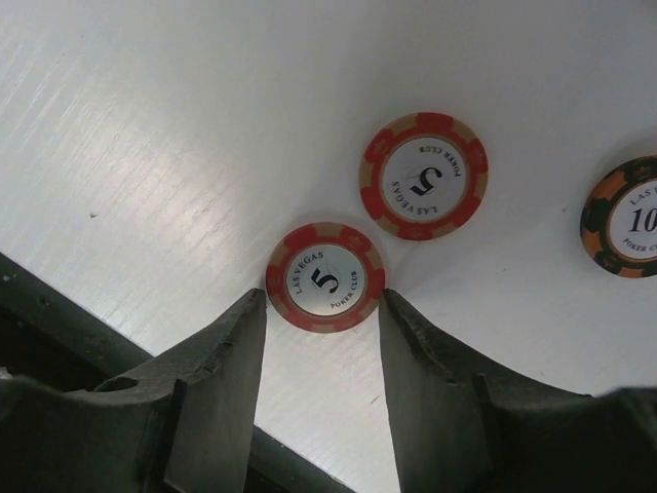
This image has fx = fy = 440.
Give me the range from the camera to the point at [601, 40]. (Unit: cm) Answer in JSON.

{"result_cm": 12.5}

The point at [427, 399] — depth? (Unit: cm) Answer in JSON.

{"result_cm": 8.0}

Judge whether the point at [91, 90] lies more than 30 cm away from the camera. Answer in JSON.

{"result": false}

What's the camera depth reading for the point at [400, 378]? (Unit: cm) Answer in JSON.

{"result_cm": 10.6}

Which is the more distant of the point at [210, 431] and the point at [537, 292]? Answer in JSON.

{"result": "point at [537, 292]"}

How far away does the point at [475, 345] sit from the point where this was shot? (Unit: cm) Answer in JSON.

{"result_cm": 16.2}

